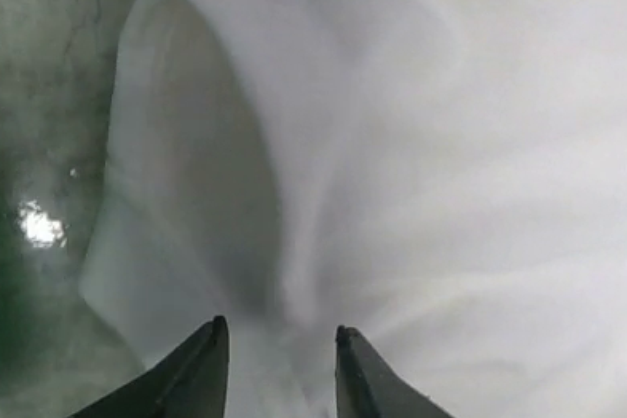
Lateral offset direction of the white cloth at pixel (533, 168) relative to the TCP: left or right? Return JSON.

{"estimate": "right"}

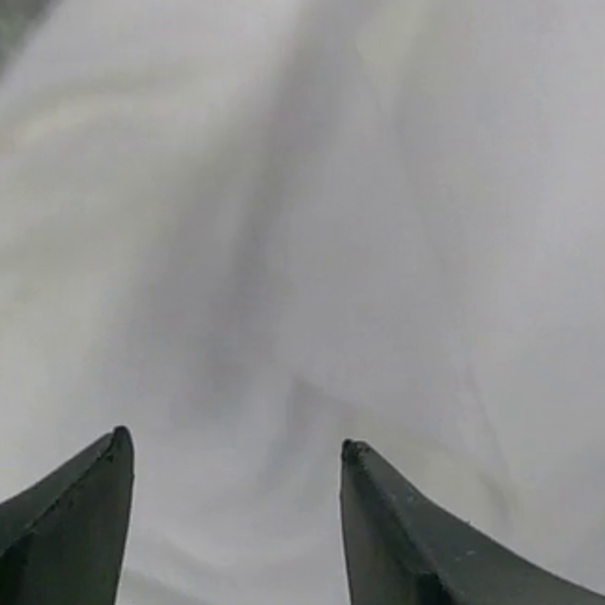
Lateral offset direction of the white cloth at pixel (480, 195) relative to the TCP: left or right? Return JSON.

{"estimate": "right"}

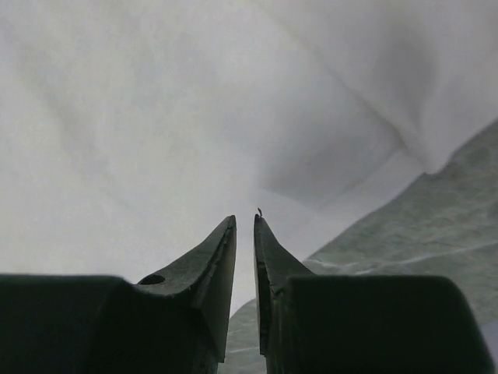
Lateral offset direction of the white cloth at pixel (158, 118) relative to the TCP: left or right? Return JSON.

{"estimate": "left"}

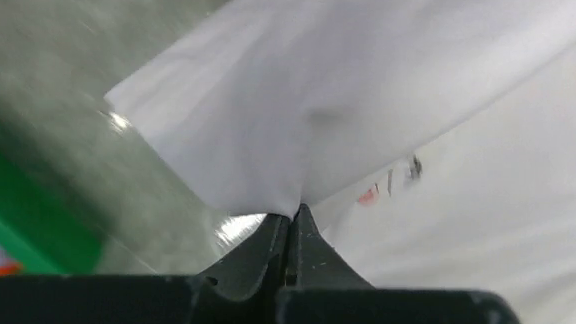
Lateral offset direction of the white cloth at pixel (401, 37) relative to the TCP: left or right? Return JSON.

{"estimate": "right"}

